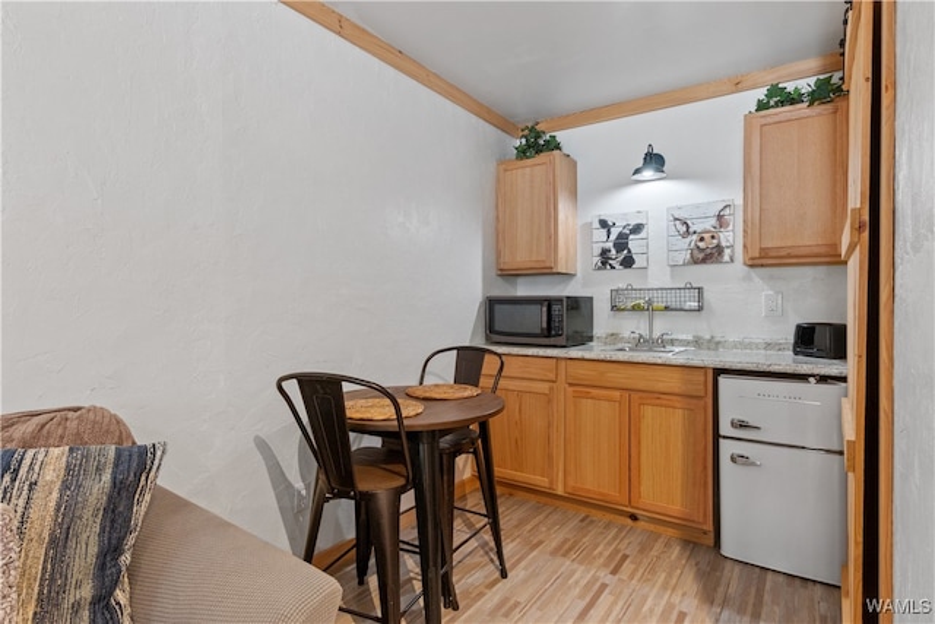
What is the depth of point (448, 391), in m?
2.111
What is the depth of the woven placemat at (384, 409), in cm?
176.6
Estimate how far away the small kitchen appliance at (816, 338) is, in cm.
235.5
